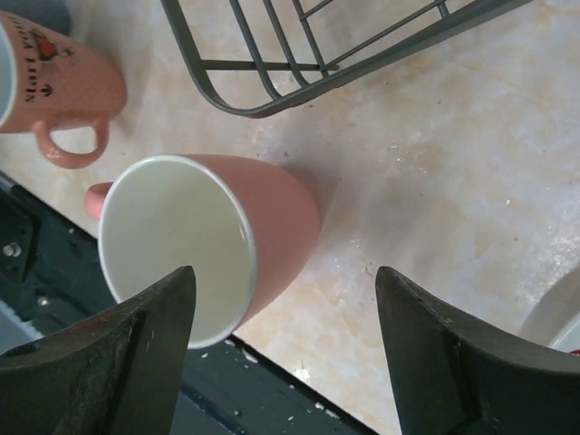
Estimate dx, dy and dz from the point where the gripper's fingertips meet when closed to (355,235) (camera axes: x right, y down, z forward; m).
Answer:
(0.041, -0.011, 0.086)

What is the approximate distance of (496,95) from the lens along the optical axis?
0.195 m

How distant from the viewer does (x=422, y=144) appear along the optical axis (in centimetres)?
21.3

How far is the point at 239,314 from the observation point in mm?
151

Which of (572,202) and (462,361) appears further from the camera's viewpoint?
(572,202)

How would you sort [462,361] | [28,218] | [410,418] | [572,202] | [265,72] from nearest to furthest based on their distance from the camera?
[462,361] < [410,418] < [265,72] < [572,202] < [28,218]

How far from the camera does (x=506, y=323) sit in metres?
0.208

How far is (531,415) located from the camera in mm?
54

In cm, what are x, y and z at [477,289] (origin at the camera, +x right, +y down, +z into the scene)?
(10.2, 3.9, 21.1)

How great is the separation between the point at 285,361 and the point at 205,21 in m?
0.232

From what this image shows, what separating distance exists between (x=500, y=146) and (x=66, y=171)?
1.054ft

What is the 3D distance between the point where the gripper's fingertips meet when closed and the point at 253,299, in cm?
1.6

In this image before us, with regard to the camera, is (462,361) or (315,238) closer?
(462,361)

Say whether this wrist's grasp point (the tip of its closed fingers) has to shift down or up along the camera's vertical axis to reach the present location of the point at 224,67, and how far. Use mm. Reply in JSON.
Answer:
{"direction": "up", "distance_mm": 78}

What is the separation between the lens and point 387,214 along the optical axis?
0.740 ft

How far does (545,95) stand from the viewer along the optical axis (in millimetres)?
186

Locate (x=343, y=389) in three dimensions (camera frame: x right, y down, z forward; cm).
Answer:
(3.5, 11.2, 25.3)

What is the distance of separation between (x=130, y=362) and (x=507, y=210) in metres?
0.190

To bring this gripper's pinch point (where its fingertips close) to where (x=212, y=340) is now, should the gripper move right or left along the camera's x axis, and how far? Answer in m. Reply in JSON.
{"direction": "left", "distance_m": 0.030}

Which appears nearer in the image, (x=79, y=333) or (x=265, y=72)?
(x=79, y=333)

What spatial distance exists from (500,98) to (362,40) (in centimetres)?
8.0

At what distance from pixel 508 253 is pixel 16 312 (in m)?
0.420

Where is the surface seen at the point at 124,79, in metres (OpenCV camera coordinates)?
(-0.121, -0.101, 0.289)

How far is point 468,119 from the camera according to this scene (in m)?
0.201

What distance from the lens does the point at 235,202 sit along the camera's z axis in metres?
0.142

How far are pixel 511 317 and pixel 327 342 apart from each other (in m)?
0.109

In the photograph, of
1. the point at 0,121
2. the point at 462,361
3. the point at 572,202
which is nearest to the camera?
the point at 462,361
